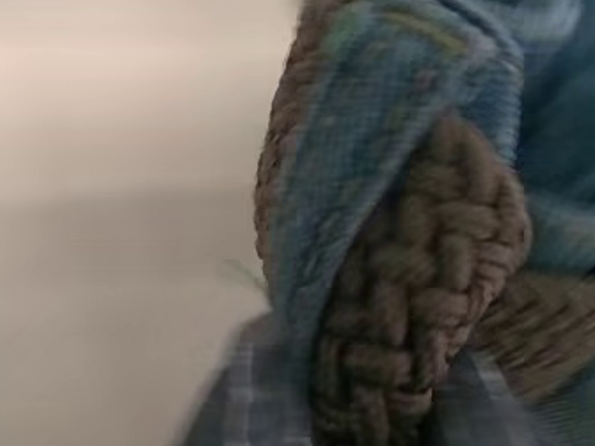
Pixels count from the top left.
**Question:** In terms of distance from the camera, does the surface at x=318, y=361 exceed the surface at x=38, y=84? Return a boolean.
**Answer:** false

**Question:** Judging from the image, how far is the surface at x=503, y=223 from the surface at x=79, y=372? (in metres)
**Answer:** 0.084 metres

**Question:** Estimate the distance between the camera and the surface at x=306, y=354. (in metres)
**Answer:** 0.071 metres

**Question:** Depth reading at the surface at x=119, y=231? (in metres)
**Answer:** 0.138 metres

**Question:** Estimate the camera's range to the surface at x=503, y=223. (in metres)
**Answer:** 0.069 metres

